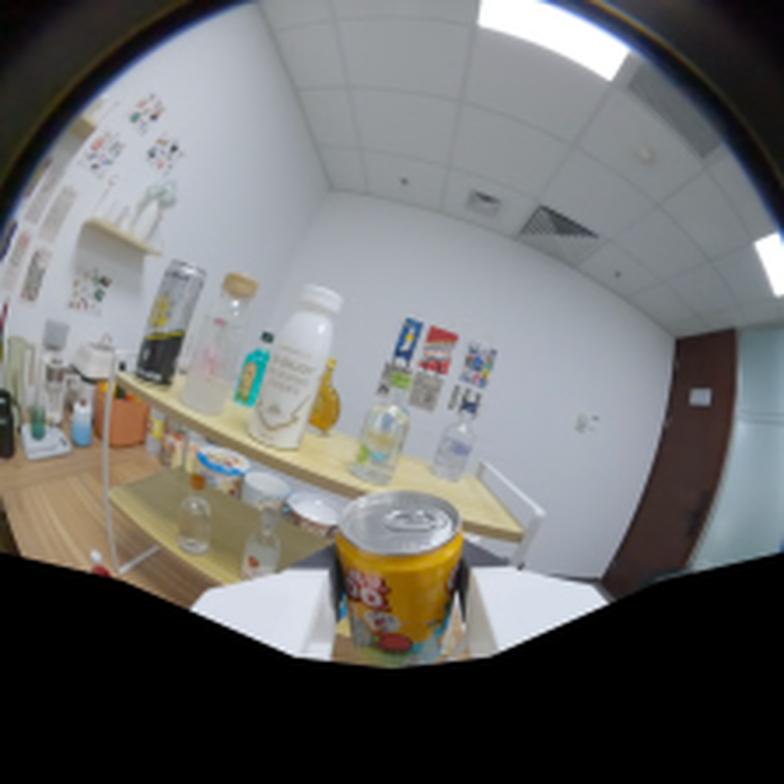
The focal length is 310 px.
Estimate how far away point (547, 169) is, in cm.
116.2
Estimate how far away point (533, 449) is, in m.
2.044
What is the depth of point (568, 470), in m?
2.036
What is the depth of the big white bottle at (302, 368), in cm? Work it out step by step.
True span ≈ 4.3 cm
Edge pixels: (272, 358), (319, 374)
Span in pixels = √((319 − 272)² + (374 − 358)²) = 50 px
Distance = focal length × true span ÷ span in pixels = 310 × 4.3 ÷ 50 = 26.7 cm
